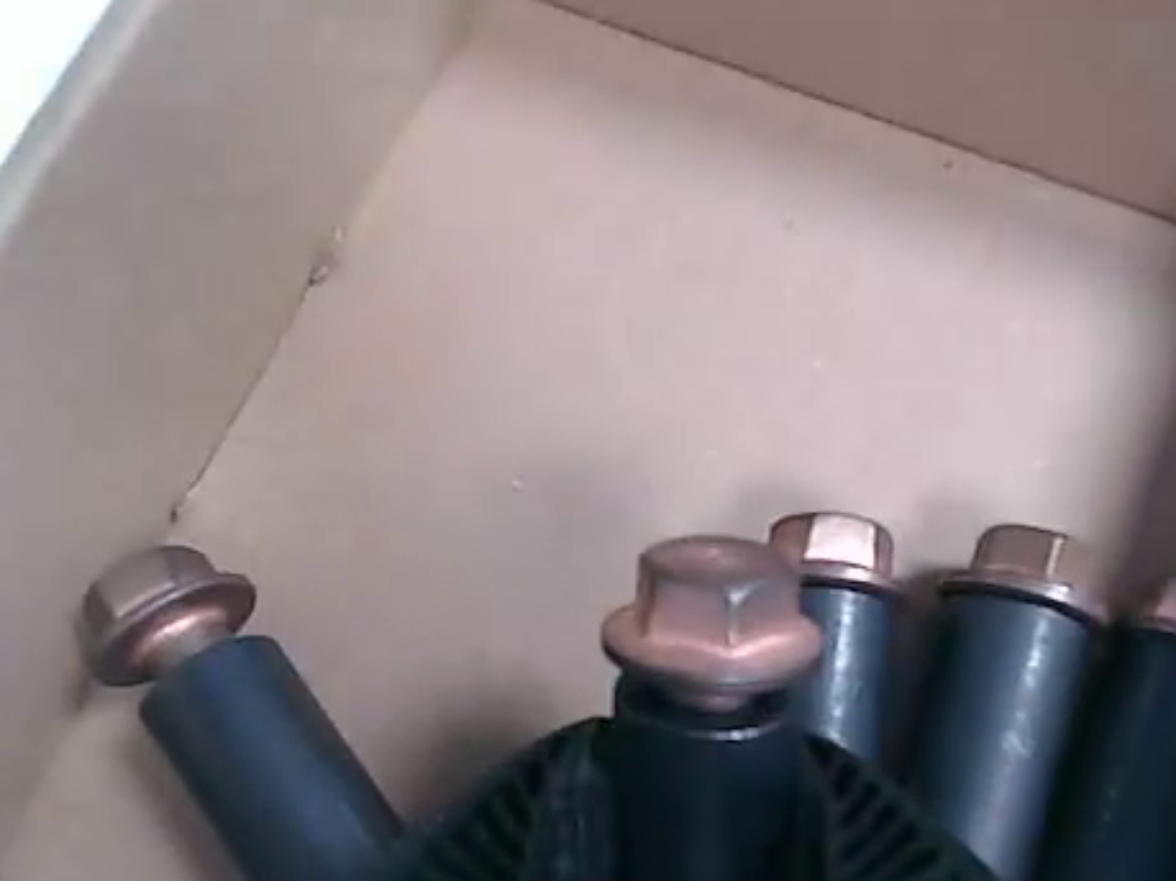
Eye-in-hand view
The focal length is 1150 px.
[request] Jaw opening for the copper bolt? Reply in plain English.
[reply] It's about 2.0 centimetres across.
[request] What depth does the camera see the copper bolt at? Reply in plain English.
[reply] I'd say 11.4 centimetres.
[request] What is the distance between the camera and the black sleeve? Reply in plain English.
[reply] That's 12.1 centimetres.
